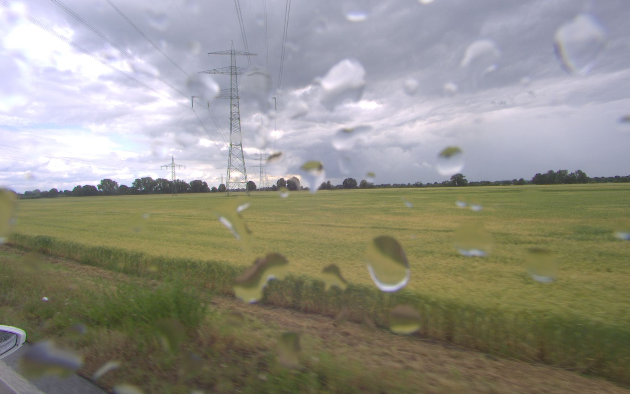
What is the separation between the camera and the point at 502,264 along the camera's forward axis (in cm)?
902

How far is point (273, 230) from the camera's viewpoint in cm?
1889

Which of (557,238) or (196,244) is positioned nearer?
(196,244)

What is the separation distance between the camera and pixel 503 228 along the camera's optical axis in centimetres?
1800

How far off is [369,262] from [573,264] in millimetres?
5412

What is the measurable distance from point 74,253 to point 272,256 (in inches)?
334

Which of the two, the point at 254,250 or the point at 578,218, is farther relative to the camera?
the point at 578,218

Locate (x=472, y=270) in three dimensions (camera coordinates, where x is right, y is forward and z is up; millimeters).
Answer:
(4003, 8277, -1784)

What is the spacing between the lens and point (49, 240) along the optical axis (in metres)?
14.6

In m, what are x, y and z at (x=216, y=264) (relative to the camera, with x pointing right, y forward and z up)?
(-2.56, 8.51, -1.67)

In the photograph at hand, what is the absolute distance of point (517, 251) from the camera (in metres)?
11.2

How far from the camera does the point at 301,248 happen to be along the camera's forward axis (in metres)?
12.1

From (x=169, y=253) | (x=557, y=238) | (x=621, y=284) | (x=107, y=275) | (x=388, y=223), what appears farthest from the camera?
(x=388, y=223)

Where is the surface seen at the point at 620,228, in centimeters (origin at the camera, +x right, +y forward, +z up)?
(1523, 1628, -153)

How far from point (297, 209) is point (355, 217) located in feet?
50.6

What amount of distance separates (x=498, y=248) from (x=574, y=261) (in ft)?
8.27

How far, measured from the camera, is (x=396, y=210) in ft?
118

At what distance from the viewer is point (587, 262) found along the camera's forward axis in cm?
911

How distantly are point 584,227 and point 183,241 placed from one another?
2020 centimetres

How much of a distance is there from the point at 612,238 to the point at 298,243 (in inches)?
528

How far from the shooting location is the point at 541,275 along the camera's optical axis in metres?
7.68

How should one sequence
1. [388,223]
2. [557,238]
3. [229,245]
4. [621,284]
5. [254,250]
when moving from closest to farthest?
[621,284] → [254,250] → [229,245] → [557,238] → [388,223]

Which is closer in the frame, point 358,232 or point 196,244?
point 196,244
